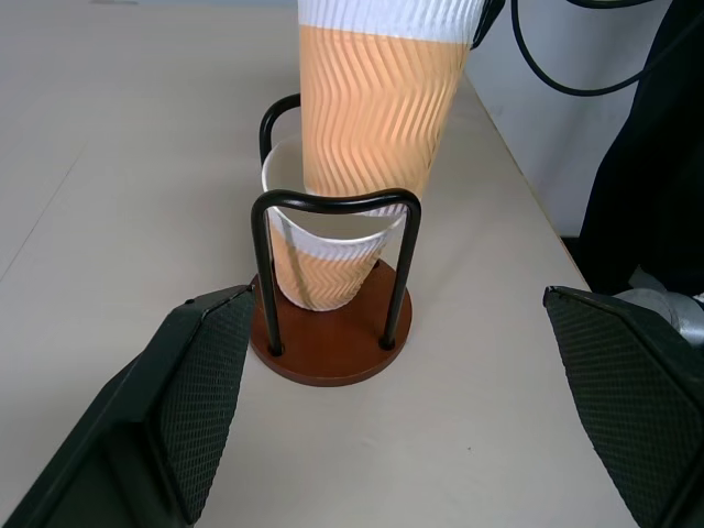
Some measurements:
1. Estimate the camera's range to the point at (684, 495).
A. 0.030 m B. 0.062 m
B
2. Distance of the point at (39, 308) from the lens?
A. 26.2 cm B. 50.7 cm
A
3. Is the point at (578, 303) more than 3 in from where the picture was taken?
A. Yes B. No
A
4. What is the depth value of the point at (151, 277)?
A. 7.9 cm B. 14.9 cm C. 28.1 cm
C
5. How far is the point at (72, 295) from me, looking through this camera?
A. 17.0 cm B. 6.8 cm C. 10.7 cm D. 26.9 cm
D
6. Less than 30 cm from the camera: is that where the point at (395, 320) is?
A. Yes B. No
A
